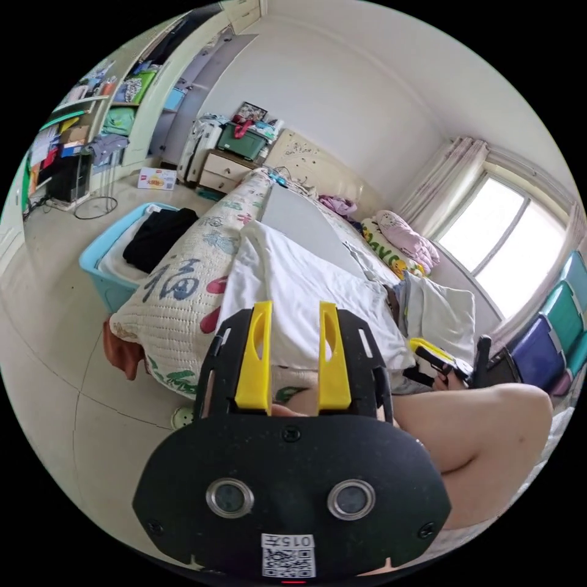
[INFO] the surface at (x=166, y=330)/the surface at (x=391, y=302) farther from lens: The surface at (x=391, y=302).
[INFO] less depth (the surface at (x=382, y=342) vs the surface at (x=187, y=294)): The surface at (x=187, y=294).
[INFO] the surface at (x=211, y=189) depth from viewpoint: 1493 mm.
